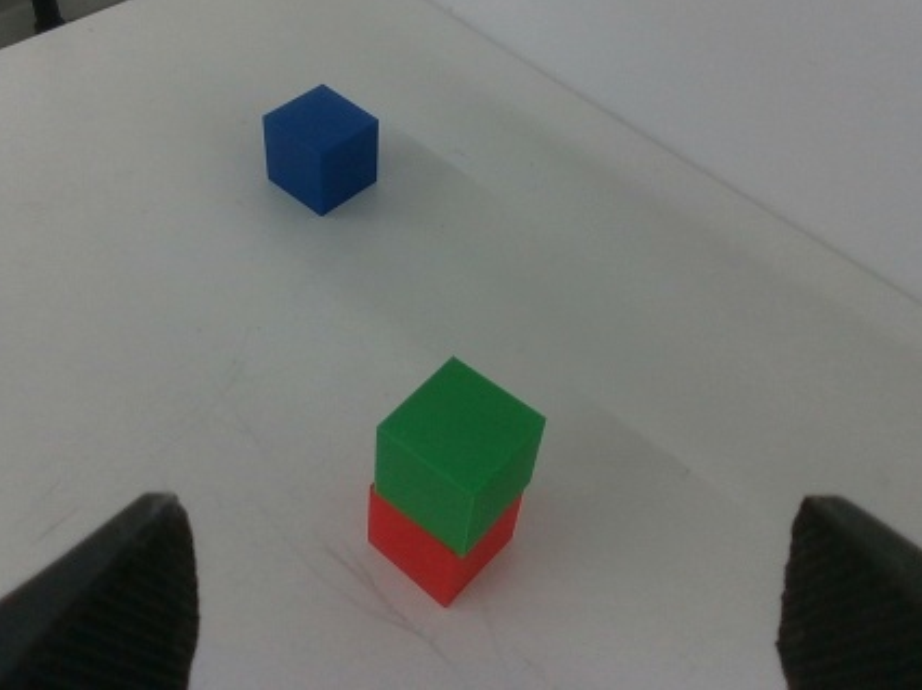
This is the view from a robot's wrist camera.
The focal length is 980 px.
To get the blue cube at <319, 146> sharp after focusing on the green cube at <459, 442>, would the focus have to move closer in? no
To switch this shot from landscape to portrait, suppose you rotate it a quarter turn to the right, clockwise. Would the blue cube at <319, 146> then sit below or above the green cube at <459, 442>? above
Sweeping a ruler's edge top-to-bottom across the picture, which object does it meet first, the blue cube at <319, 146> or the red cube at <433, 548>? the blue cube
A robot ignoring depth compares the image sizes of the blue cube at <319, 146> and the green cube at <459, 442>. Would it underestimate or overestimate the true size of the green cube at <459, 442> relative to the blue cube at <319, 146>? overestimate
In a mirrored, selfie-style preview of this shot, which way from the blue cube at <319, 146> is the green cube at <459, 442>: left or right? left
